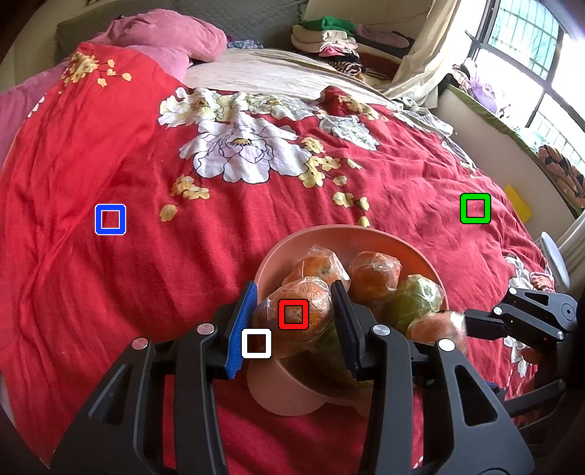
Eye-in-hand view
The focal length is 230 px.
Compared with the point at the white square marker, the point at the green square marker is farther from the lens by 140mm.
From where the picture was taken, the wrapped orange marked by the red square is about 94mm away.
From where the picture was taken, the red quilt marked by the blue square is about 148mm away.
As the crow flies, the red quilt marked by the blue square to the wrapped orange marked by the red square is 174mm.
